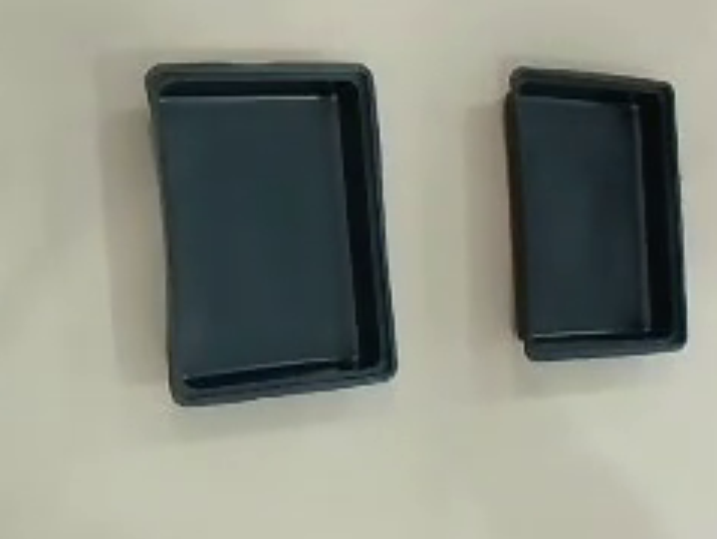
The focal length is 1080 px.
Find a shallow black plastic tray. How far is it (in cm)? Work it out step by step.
Location: (266, 149)
Edge pixels: (260, 67), (284, 394)
Size in pixels = √((284 − 260)² + (394 − 67)²) = 328 px
Actual size ≈ 18.9 cm
Distance from the camera = focal length × actual size / size in pixels = 1080 × 18.9 / 328 = 62.2 cm
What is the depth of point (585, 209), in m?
0.72
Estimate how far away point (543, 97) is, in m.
0.70
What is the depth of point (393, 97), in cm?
66.1
